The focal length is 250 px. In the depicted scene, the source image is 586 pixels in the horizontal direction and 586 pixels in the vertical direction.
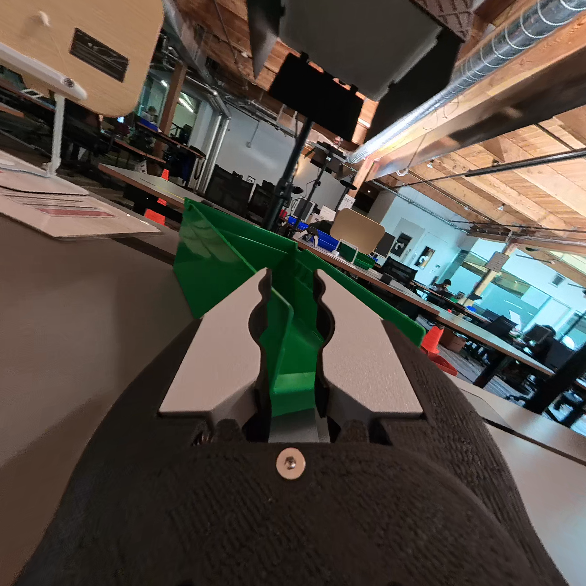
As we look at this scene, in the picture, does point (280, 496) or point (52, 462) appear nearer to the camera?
point (280, 496)

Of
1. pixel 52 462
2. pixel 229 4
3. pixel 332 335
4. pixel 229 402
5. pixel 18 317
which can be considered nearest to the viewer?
pixel 229 402

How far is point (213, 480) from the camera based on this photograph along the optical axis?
1.88 inches

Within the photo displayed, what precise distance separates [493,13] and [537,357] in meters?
4.32

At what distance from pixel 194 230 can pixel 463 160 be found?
6264 millimetres

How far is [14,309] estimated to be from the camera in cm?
18.0

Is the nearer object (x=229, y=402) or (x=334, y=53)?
(x=229, y=402)

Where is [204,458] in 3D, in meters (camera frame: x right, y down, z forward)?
(-0.018, 0.034, 0.051)

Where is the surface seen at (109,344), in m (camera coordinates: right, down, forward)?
(-0.143, 0.040, 0.192)

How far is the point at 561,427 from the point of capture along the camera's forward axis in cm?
71.0

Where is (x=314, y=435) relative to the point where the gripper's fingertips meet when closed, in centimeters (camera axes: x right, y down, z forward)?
(1.8, 13.2, 5.1)

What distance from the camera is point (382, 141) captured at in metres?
4.29

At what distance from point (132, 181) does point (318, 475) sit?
1848 millimetres

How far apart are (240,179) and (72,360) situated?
284.5cm

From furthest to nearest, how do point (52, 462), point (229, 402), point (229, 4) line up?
1. point (229, 4)
2. point (52, 462)
3. point (229, 402)

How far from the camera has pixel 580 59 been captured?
176.0 centimetres

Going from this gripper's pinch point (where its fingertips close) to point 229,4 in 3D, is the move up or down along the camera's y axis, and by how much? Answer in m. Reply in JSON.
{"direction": "up", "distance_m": 4.822}

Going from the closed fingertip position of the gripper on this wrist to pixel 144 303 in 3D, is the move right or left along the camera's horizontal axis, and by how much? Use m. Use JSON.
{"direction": "left", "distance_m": 0.155}

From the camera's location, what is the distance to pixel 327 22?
0.34 meters

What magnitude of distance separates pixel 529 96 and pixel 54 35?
3190 millimetres

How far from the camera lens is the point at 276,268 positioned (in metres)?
0.47

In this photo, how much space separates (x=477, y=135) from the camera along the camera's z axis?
2574 millimetres

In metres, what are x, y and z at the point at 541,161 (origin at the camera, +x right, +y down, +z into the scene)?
(3.343, -1.763, 3.307)

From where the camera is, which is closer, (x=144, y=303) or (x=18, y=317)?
(x=18, y=317)

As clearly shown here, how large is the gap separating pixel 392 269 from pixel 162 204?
288.9cm

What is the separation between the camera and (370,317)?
3.78 inches

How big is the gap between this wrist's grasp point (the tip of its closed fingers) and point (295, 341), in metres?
0.20
